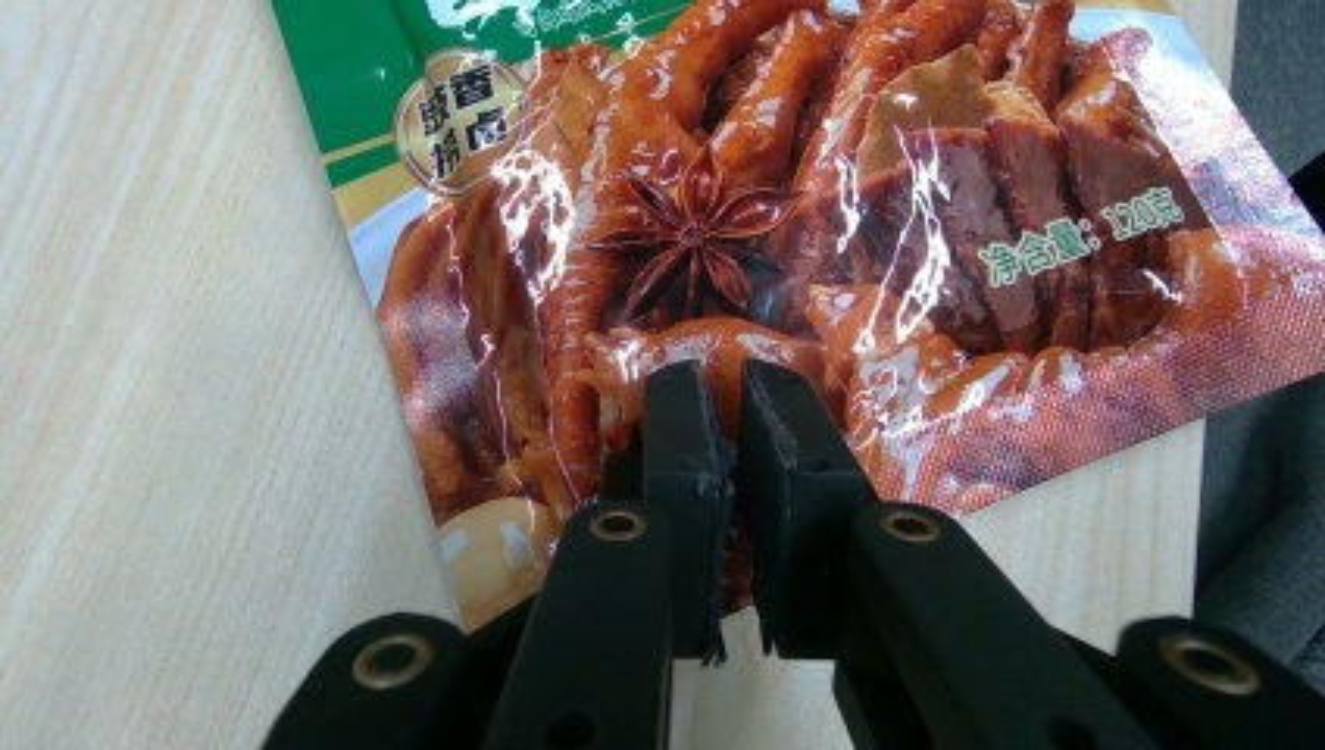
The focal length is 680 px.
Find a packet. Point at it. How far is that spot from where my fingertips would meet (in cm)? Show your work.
Where the fingertips would meet: at (720, 420), depth ≈ 11.4 cm
Packet: at (942, 201), depth ≈ 11.5 cm
Forward = object depth - fingertip depth = 11.5 - 11.4 = 0.1 cm
Right of the fingertips ≈ 3.8 cm
Down from the fingertips ≈ -3.7 cm
Total distance = √(forward² + right² + down²) = √(0.1² + 3.8² + (-3.7)²) = 5.3 cm
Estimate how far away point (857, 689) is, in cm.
6.9
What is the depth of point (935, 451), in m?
0.110
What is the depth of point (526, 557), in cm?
10.5
